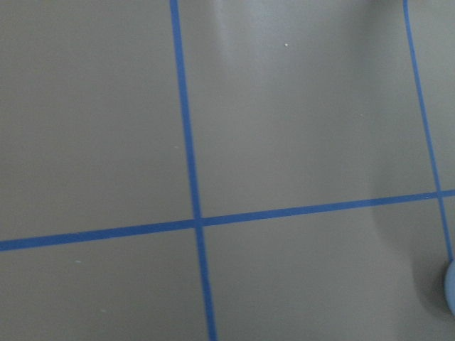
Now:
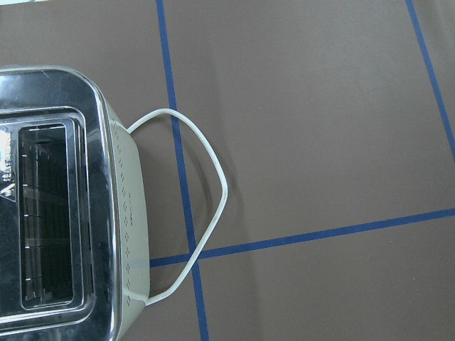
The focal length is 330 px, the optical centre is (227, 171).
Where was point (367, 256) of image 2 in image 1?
[35, 279]
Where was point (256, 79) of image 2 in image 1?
out of view
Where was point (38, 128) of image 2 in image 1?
out of view
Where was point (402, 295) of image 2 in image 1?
[77, 332]
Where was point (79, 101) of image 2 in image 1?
out of view
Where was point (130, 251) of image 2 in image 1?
out of view
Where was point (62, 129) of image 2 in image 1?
out of view
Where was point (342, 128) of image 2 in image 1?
[36, 101]
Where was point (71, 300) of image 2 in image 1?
out of view
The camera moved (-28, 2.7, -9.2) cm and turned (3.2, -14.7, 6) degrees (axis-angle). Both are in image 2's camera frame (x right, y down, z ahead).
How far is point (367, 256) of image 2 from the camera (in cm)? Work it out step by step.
Match in image 1: (35, 279)
Lens distortion: small
With the camera's turn undone = (35, 279) rotated by (-3.2, 14.7, -6) degrees = (145, 302)
Shift in x = 145 - 367 = -222 px
Pixels from centre = 145 - 227 = -82 px
Depth = (focal length * move right - pixels from centre * move ahead) / shift = (330 * (-28) - (-82) * (-9.2)) / (-222) = (-9240 - 754.4) / (-222) = -9994.4 / (-222) = 45.0 cm
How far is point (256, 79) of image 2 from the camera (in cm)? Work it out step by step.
Match in image 1: out of view, so can't triangulate
Estimated depth: about 48.8 cm
